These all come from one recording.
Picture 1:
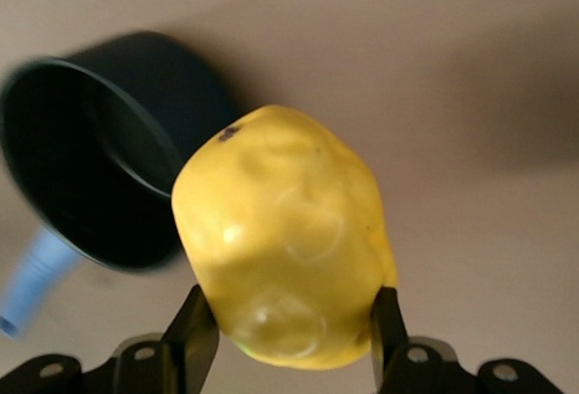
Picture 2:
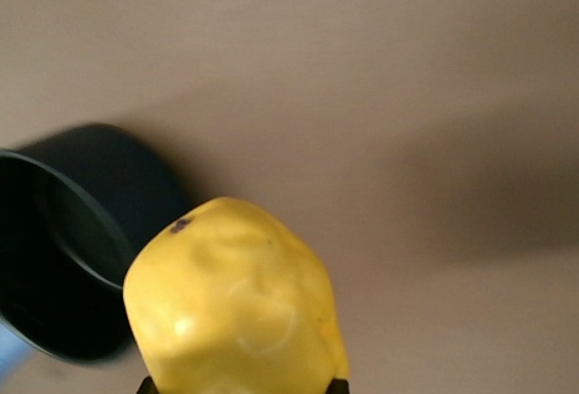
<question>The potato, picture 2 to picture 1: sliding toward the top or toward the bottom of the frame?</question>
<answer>toward the top</answer>
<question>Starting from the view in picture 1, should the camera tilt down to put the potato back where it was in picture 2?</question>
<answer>no</answer>
